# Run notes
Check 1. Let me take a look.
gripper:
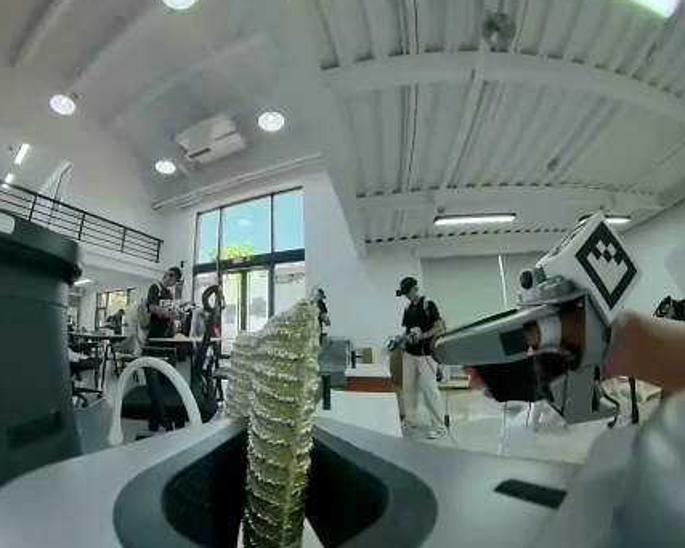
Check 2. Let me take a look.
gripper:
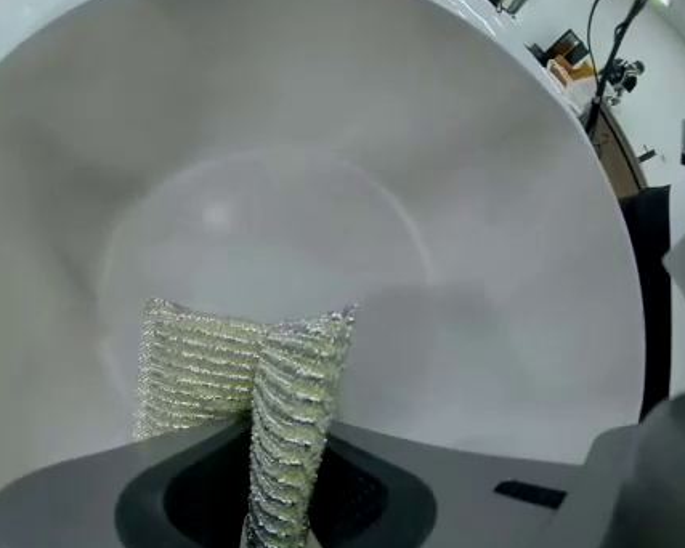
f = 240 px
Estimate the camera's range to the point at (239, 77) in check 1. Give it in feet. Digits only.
10.8

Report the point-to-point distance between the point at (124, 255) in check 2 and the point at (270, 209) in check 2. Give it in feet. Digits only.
0.3

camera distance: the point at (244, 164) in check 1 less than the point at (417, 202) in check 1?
No

